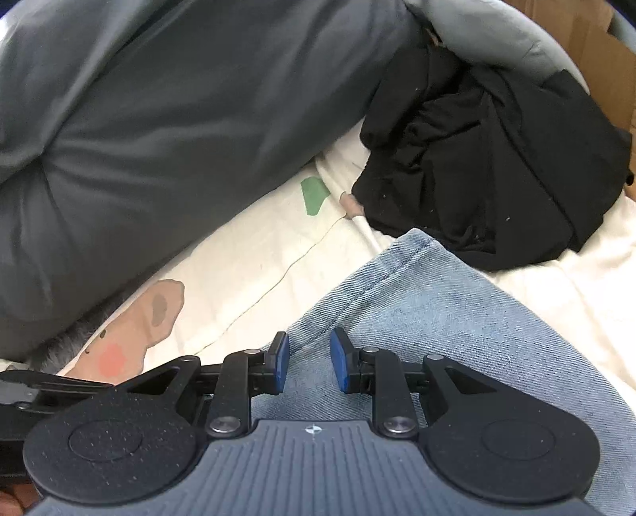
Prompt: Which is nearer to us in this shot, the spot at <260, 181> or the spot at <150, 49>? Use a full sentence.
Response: Between the spot at <260, 181> and the spot at <150, 49>, the one closer to the camera is the spot at <150, 49>.

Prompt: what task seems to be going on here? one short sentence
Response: the gripper seems to be handling a piece of clothing on a bed.

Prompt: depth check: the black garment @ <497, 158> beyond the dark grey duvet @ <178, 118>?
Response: no

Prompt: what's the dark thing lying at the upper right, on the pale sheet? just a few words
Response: a crumpled black garment

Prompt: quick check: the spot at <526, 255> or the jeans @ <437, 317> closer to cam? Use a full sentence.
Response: Checking the spot at <526, 255> against the jeans @ <437, 317>, the one with less depth is the jeans @ <437, 317>.

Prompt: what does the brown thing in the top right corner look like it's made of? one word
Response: cardboard

